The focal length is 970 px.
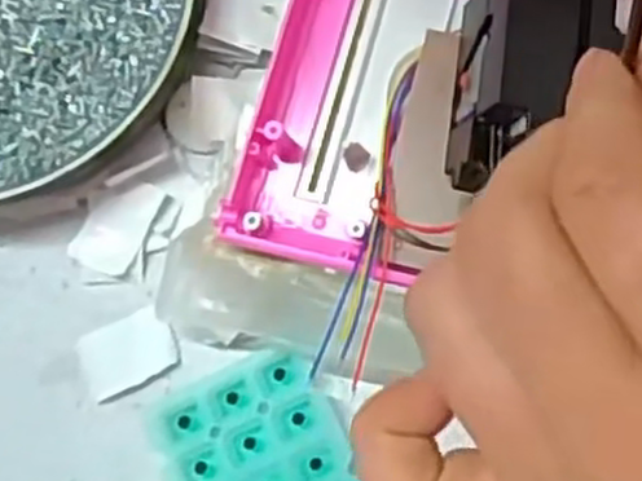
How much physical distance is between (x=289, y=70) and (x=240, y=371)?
9.1 centimetres

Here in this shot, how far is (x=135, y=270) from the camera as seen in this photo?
1.042 feet

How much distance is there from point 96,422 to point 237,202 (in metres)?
0.085

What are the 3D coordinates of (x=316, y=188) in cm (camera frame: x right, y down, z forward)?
(-0.1, -1.5, 28.0)

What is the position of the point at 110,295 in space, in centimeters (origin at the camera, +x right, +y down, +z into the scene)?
(-6.4, 1.6, 32.0)

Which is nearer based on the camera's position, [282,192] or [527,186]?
[527,186]

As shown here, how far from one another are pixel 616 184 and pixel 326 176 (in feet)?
0.456

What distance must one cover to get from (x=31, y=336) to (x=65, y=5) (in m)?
0.104

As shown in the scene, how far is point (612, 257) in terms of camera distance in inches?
5.89

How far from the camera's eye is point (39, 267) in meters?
0.327

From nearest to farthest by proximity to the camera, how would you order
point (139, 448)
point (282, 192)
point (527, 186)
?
point (527, 186)
point (282, 192)
point (139, 448)

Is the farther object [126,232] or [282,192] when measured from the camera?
[126,232]

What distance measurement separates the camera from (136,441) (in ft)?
1.019

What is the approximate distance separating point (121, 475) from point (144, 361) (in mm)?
33

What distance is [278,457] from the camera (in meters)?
0.292

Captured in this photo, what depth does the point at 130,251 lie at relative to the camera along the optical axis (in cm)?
31.8

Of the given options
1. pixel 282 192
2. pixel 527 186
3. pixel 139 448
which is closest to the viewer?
pixel 527 186

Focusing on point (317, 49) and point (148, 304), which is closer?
point (317, 49)

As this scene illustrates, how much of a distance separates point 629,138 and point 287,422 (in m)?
0.166

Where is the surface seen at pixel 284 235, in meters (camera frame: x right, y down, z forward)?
(-0.010, -0.002, 0.274)

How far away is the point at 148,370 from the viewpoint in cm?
31.2

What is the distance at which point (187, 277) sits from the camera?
11.41 inches

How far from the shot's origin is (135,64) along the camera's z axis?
31.6cm
